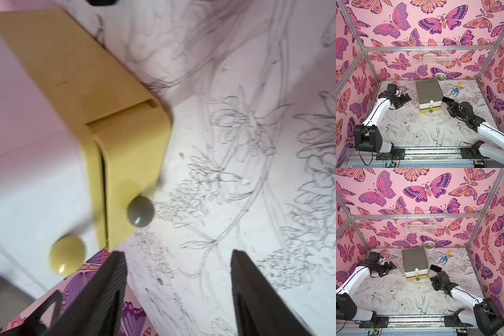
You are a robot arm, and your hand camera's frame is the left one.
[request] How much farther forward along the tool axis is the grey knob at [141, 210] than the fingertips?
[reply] About 9.5 cm
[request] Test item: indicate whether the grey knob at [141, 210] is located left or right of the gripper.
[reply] Left
